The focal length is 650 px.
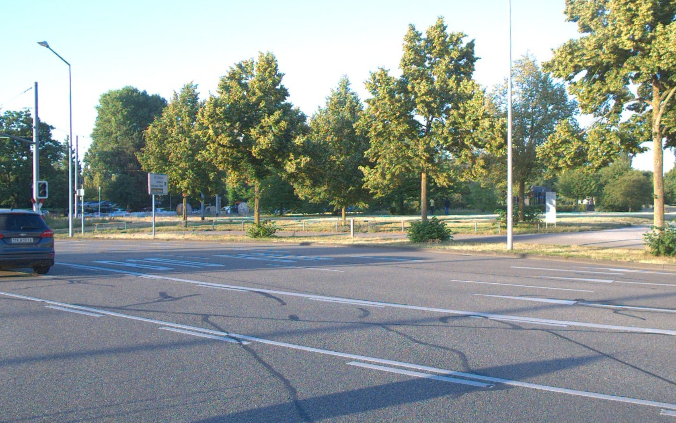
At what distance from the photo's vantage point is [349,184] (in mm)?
39361

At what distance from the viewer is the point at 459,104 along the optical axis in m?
26.9

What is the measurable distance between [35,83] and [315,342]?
3563cm

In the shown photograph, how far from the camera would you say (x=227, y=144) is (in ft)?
105

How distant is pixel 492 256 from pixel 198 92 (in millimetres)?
30598

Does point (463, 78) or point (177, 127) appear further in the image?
point (177, 127)

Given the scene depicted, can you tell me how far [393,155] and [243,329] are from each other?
20.6 m

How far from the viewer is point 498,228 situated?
33569mm

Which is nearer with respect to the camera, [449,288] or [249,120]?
[449,288]

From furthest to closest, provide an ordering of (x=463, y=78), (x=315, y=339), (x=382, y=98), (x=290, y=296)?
1. (x=463, y=78)
2. (x=382, y=98)
3. (x=290, y=296)
4. (x=315, y=339)

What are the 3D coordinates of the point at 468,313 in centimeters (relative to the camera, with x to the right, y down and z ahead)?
(195, 146, 974)

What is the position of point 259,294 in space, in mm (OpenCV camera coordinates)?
(-1413, 1427, 11731)

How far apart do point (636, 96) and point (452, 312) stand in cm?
1646

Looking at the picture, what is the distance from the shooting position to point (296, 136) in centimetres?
3428

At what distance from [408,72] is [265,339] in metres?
21.0

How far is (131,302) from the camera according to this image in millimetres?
10499

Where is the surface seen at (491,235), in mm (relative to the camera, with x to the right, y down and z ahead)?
(7561, 1129, 32150)

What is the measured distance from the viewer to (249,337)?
7636 millimetres

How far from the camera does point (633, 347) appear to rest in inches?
292

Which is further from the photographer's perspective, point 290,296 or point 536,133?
point 536,133

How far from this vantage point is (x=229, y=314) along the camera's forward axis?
9309 millimetres

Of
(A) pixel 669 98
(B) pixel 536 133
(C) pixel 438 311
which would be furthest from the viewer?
(B) pixel 536 133

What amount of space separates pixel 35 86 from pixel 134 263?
23.7 m
